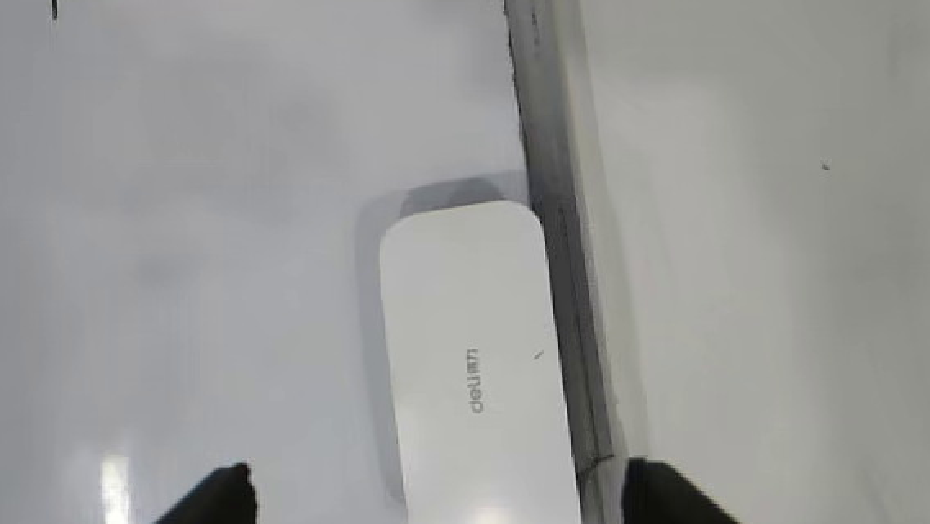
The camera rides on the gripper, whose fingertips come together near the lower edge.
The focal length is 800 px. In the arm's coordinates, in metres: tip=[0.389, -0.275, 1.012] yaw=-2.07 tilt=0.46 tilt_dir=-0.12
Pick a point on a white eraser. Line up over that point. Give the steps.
White eraser: at (478, 383)
Spot straight below the gripper: (511, 420)
Offset right in the image: about -0.012 m
Offset up in the image: about 0.013 m
Image right, in the arm's axes = (cos(yaw), sin(yaw)) = (cos(-2.07), sin(-2.07)) = (-0.479, -0.878)
Image up, in the arm's axes = (-sin(yaw), cos(yaw)) = (0.878, -0.479)
Move = offset right * image right + offset up * image up = -0.012 * (-0.479, -0.878) + 0.013 * (0.878, -0.479) = (0.017, 0.004) m
Goal = tip + move = (0.389, -0.275) + (0.017, 0.004) = (0.406, -0.271) m
Distance to move = sqrt(0.017^2 + 0.004^2) = 0.017 m
Lined up to begin with (within 0.02 m)? 0.017 < 0.02, so yes
